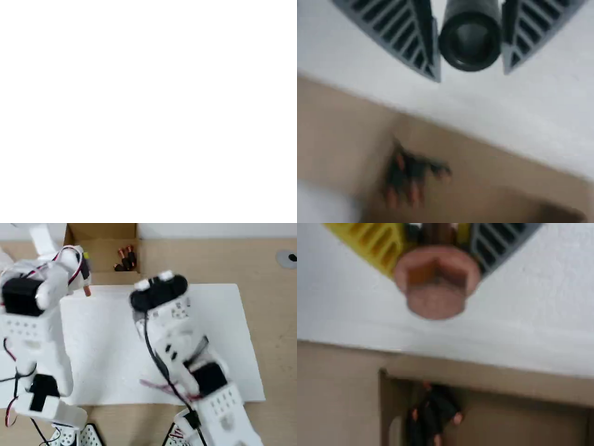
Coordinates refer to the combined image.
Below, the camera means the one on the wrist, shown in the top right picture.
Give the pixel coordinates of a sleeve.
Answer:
(470,37)

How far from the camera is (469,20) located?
0.081 meters
